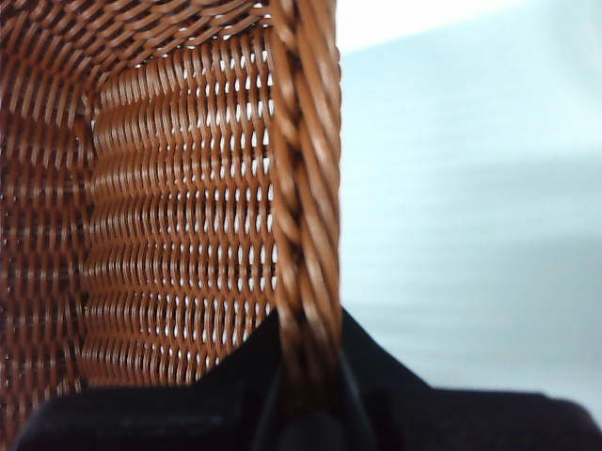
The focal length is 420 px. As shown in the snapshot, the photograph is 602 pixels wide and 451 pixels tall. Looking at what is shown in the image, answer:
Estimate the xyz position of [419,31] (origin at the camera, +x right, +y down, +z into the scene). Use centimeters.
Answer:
(8.2, -14.3, 31.5)

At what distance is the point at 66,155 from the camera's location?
23.0 cm

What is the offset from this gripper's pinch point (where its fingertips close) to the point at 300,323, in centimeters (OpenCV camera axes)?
(-0.3, -0.8, -3.0)

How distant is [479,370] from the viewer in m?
0.232

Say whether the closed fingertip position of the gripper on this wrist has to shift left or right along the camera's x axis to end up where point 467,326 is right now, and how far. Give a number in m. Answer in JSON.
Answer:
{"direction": "right", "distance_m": 0.089}

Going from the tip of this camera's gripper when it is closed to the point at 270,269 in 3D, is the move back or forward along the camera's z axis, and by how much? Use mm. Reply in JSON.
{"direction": "forward", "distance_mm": 48}

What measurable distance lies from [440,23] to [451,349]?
22.7 cm

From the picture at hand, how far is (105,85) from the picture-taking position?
0.231 metres

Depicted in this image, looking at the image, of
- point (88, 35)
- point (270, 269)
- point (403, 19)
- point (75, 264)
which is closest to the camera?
point (270, 269)

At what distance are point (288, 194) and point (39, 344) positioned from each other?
0.635 feet

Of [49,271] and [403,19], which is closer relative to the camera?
[49,271]

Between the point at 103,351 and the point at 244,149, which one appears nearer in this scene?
the point at 244,149

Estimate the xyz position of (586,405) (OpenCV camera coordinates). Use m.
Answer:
(0.135, 0.088, 0.205)

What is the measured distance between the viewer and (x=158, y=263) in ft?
0.666

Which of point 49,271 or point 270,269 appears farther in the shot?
point 49,271

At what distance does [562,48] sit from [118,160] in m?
0.268

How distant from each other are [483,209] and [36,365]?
259 millimetres

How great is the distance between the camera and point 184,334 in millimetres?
193

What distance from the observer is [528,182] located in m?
0.248

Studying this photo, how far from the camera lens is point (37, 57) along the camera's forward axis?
216mm

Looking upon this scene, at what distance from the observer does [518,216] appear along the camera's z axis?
0.245 meters

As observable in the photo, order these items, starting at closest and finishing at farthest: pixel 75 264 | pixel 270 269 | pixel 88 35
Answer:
pixel 270 269 < pixel 88 35 < pixel 75 264

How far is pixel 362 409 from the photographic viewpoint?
0.070 m

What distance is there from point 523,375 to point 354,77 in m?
0.234

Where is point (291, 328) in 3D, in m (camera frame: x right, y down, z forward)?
(-0.004, 0.023, 0.093)

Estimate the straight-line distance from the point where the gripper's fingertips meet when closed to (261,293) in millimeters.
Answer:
53

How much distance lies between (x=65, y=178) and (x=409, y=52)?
0.800 feet
